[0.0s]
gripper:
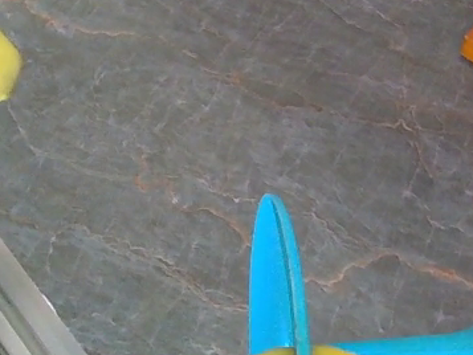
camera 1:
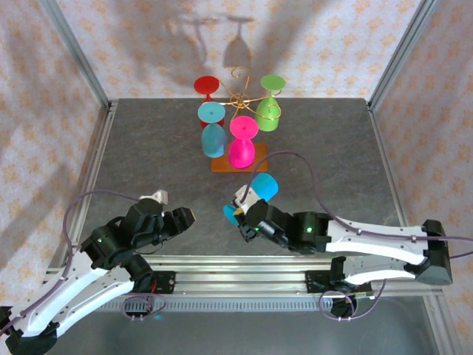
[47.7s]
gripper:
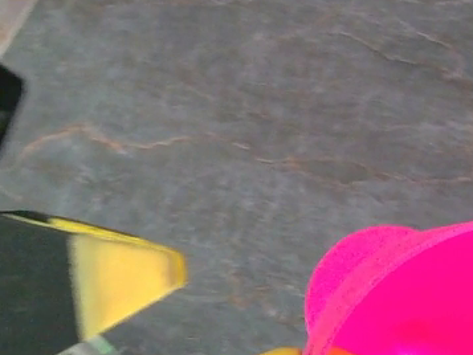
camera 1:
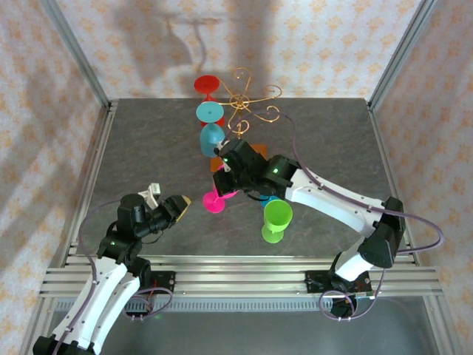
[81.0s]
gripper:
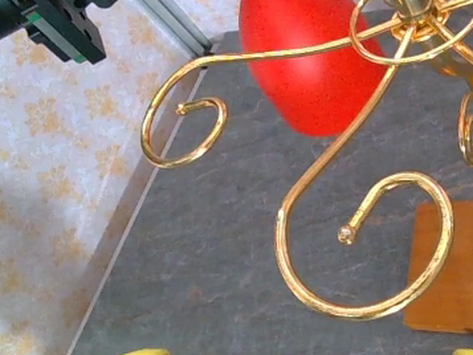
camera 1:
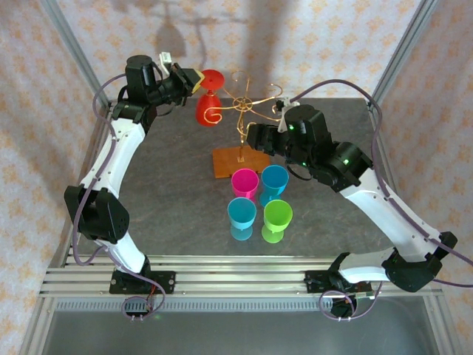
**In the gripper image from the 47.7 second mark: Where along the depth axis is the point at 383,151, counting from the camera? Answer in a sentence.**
It's roughly 0.330 m from the lens.

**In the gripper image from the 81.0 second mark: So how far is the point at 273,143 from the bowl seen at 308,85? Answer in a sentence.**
I'd say 0.392 m.

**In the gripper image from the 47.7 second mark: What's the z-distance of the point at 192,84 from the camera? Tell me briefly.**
Maybe 0.417 m.

